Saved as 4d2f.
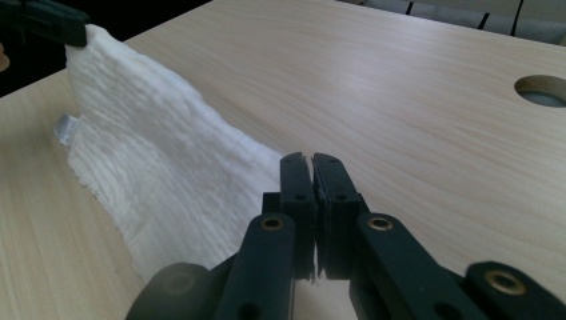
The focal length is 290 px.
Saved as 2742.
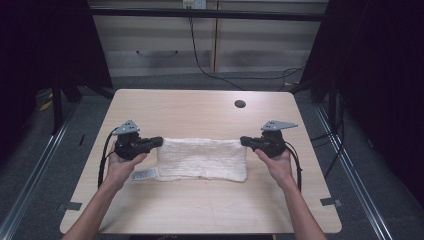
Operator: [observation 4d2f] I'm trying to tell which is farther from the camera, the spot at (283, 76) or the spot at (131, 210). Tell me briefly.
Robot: The spot at (283, 76) is the farther one.
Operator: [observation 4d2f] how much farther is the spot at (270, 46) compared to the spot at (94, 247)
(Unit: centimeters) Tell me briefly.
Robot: Looks like 18.0 centimetres.
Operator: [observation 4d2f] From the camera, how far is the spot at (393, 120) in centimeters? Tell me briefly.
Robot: The spot at (393, 120) sits about 26.5 centimetres away.
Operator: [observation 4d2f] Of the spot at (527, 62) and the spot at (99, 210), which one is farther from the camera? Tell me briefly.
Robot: The spot at (527, 62) is further away.
